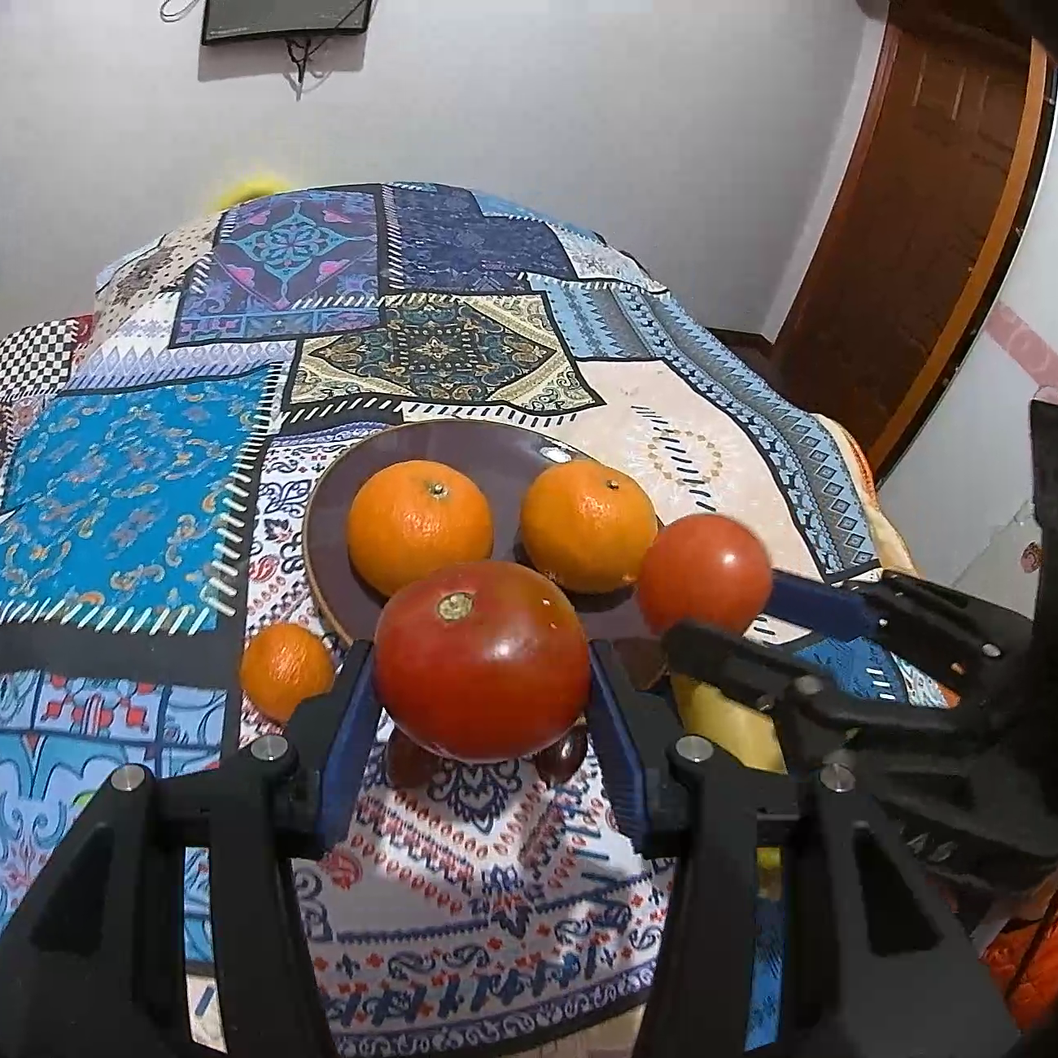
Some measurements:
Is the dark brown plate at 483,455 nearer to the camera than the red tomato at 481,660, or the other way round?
the red tomato
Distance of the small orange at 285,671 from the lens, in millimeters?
about 163 mm
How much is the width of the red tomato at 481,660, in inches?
about 1.9 in
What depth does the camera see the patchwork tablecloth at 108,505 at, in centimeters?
about 22.4 cm
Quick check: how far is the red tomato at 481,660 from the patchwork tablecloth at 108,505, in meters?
about 0.251 m
